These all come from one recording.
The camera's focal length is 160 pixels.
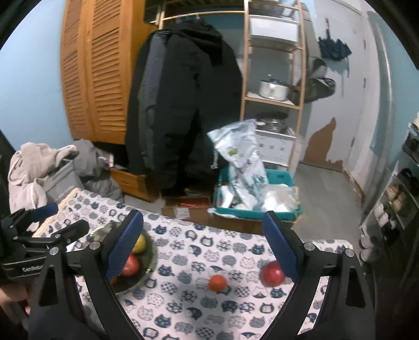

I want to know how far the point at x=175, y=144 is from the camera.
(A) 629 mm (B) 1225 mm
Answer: (A)
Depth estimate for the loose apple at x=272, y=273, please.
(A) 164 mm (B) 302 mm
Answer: (B)
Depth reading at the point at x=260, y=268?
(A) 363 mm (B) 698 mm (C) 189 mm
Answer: (A)
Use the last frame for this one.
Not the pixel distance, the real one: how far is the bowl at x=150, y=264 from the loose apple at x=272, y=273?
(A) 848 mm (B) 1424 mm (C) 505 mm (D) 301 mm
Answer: (D)
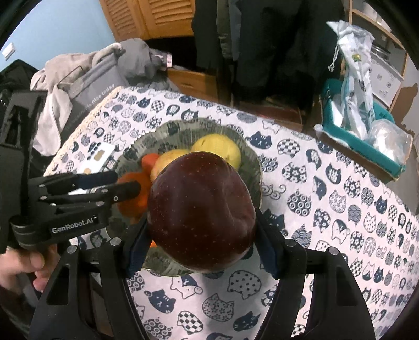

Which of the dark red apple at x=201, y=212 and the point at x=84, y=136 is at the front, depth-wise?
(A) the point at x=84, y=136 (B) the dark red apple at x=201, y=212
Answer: (B)
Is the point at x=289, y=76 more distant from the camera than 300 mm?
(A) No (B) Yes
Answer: (B)
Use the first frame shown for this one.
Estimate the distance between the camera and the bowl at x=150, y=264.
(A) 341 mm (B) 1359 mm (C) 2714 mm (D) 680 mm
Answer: (A)
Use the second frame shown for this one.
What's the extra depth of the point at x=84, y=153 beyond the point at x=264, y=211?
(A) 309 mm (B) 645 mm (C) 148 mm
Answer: (C)
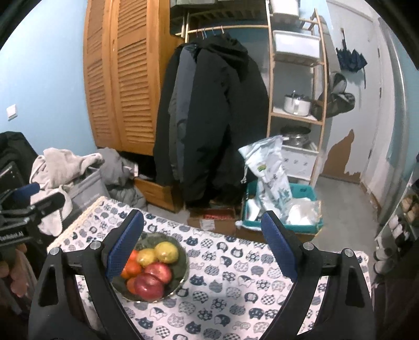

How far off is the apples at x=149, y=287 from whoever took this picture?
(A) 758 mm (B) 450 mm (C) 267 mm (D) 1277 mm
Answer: (C)
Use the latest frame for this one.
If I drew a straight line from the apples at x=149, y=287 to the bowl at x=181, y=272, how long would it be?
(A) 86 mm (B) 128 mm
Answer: (B)
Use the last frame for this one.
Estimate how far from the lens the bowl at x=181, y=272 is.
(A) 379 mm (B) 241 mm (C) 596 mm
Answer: (A)
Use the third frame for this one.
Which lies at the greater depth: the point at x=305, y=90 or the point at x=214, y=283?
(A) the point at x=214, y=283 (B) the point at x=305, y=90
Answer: (B)
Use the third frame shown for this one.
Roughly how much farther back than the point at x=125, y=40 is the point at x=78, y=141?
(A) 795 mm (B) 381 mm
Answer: (B)
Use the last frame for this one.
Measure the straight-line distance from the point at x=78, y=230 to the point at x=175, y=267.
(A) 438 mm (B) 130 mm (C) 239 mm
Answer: (A)
